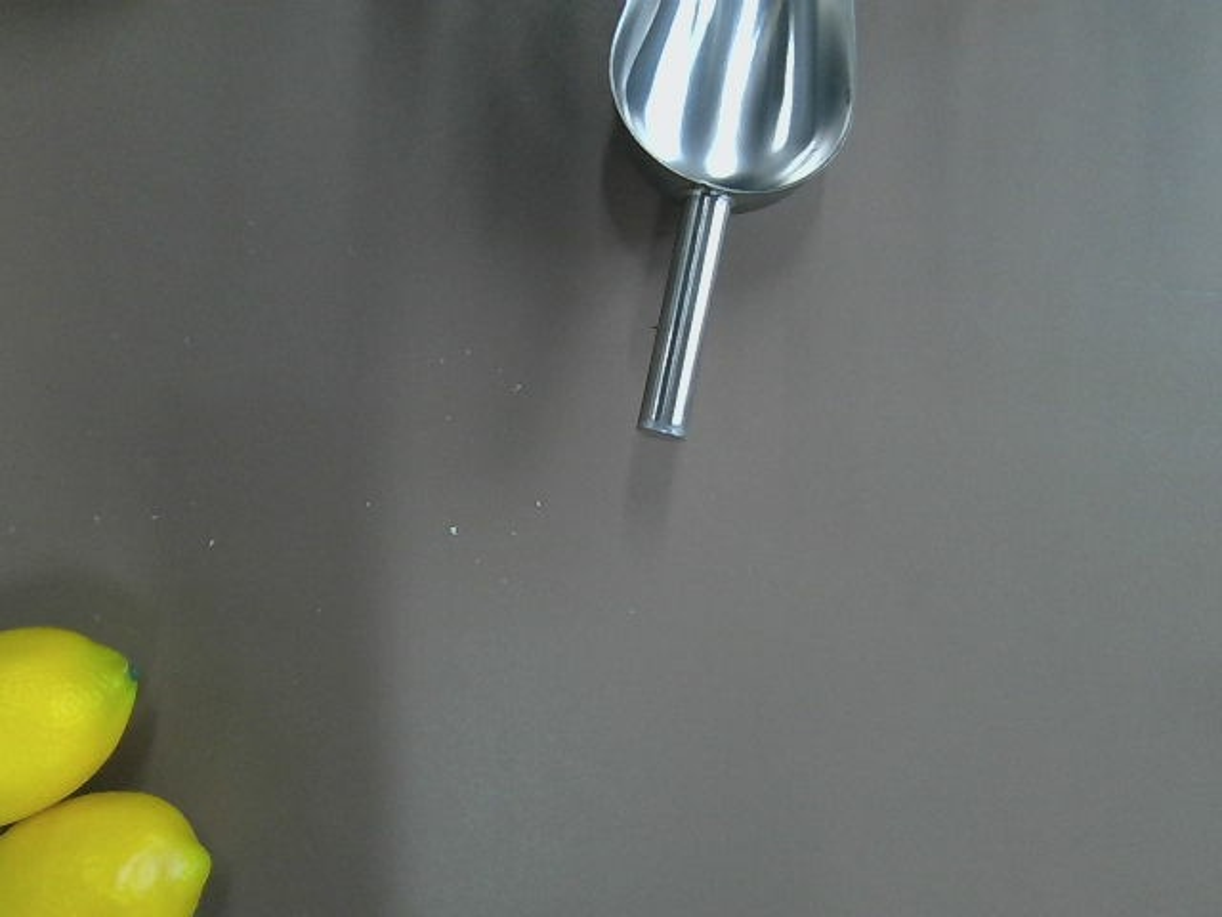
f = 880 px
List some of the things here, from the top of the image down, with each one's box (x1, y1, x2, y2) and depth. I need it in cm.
1. metal scoop: [609, 0, 855, 437], 35.6 cm
2. yellow lemon: [0, 627, 137, 825], 30.8 cm
3. yellow lemon: [0, 793, 210, 917], 30.3 cm

